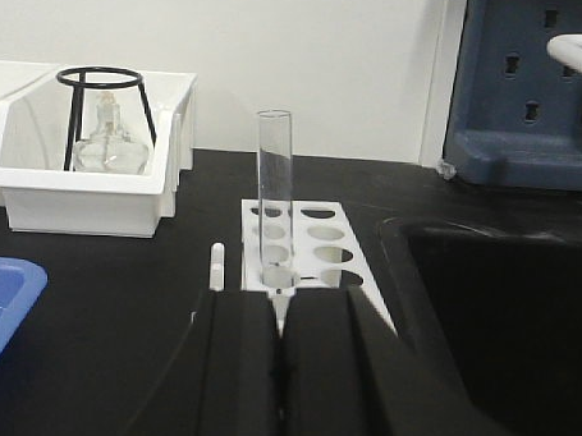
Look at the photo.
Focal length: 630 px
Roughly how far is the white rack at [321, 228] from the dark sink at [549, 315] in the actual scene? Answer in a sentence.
I get 34.4 cm.
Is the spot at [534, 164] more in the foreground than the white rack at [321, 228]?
Nope
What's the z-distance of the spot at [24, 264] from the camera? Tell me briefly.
45.6 cm.
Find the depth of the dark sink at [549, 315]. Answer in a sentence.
I'd say 64.0 cm.
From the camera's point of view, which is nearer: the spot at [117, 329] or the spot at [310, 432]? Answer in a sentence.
The spot at [310, 432] sits closer.
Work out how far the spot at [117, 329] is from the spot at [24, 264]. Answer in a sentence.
It comes to 8.2 cm.
